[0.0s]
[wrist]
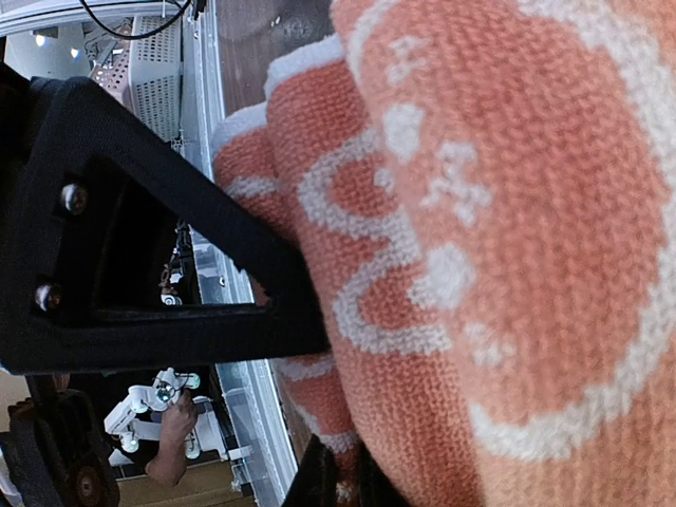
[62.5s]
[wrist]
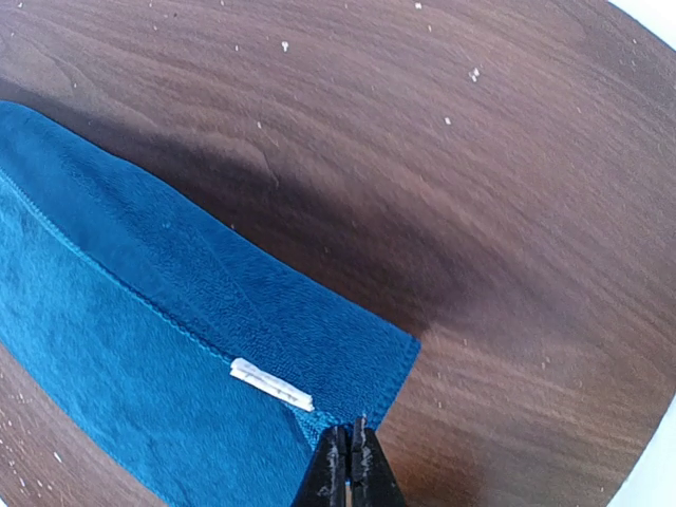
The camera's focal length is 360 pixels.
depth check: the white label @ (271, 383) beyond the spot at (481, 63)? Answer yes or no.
no

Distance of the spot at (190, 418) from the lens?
The depth is 182 mm.

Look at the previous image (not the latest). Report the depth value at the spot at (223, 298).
323 mm.

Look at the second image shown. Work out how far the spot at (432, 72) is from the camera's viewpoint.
Roughly 179 mm.

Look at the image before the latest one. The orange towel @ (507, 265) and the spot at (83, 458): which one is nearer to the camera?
It's the orange towel @ (507, 265).

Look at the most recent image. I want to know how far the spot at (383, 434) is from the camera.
I'd say 171 mm.

